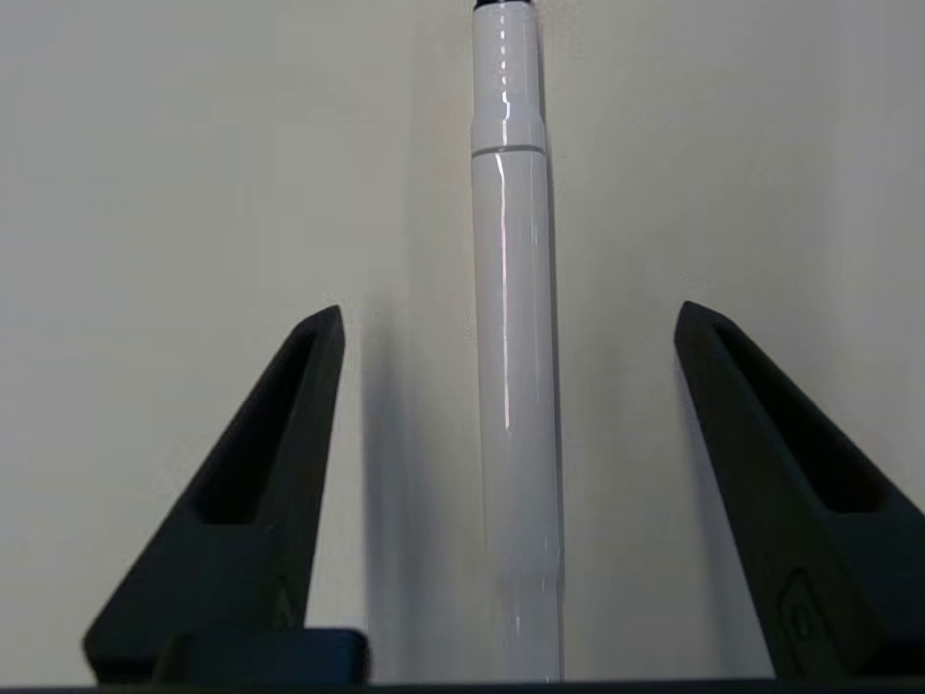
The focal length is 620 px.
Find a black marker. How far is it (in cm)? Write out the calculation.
Pixel: (515, 338)
Endpoints: (476, 341), (555, 338)
Apparent size = sqrt((555 - 476)^2 + (341 - 338)^2) = 79 px
Actual size ≈ 1.8 cm
Distance = focal length * actual size / apparent size = 620 * 1.8 / 79 = 14.1 cm
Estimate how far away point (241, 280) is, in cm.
16.0
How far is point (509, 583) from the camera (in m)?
0.137
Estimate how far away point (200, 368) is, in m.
0.162
